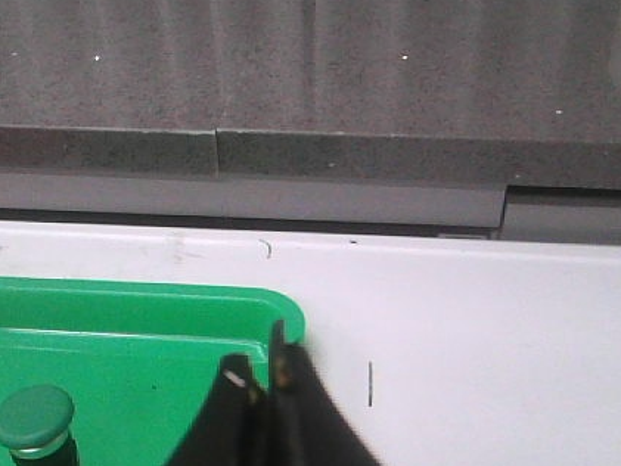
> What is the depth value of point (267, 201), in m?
~0.600 m
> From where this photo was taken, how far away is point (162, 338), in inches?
~19.5 in
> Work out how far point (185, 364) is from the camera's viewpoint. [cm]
~47.5 cm
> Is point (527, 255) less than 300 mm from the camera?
no
